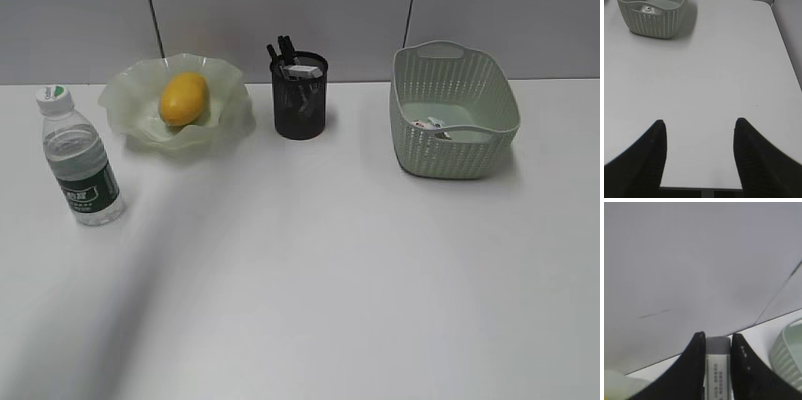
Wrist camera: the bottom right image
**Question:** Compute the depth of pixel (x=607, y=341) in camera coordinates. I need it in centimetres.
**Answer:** In camera coordinates, pixel (x=607, y=341) has a depth of 27.8 centimetres.

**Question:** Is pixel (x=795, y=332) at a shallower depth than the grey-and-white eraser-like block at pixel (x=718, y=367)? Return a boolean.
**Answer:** false

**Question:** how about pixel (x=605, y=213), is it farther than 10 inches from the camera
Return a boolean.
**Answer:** false

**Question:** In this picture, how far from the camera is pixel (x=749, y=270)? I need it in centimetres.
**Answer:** In this image, the depth of pixel (x=749, y=270) is roughly 29.7 centimetres.

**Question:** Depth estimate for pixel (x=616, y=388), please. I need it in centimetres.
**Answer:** The range from the camera to pixel (x=616, y=388) is 31.6 centimetres.

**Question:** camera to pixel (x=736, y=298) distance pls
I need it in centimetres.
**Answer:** Looking through the camera, pixel (x=736, y=298) is about 34.6 centimetres away.

